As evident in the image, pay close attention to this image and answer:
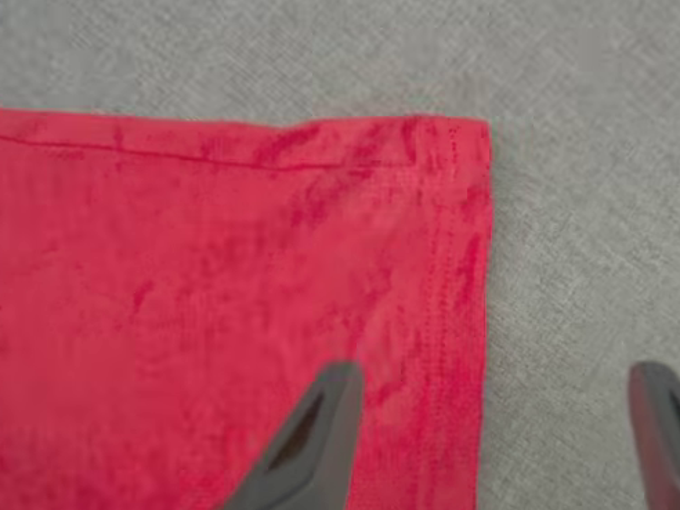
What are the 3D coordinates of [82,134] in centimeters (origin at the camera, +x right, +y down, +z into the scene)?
(-7.5, -3.5, 22.4)

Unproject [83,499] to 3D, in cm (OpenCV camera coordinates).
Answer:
(-7.2, 6.9, 20.1)

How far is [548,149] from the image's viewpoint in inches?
8.69

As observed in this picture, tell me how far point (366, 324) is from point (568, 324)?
2.54 inches

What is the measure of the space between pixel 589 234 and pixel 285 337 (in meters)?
0.103

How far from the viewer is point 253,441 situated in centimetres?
19.6

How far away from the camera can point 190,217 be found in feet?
0.708

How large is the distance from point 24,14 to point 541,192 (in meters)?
0.168

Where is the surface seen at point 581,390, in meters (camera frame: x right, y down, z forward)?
(0.076, 0.042, 0.202)

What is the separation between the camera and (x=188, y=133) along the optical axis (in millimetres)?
222

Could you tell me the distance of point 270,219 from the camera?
214mm

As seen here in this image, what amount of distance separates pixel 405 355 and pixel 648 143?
4.42 inches

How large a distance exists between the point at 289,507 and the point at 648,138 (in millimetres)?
194

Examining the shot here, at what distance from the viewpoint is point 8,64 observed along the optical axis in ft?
0.761

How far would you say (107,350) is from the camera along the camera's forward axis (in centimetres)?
20.9

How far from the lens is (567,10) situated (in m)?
0.234

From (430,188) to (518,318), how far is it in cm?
4.9

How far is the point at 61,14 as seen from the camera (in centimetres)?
23.5

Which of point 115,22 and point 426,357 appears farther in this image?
point 115,22
